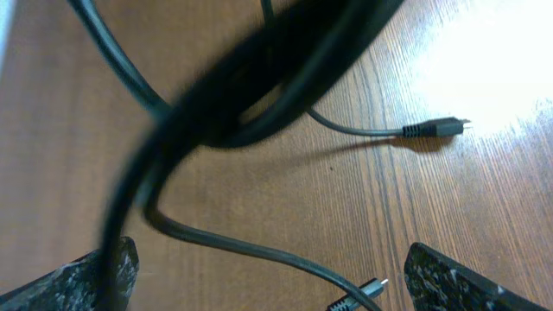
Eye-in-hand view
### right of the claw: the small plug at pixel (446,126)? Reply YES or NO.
YES

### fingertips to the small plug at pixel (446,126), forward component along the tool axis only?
approx. 15.2 centimetres

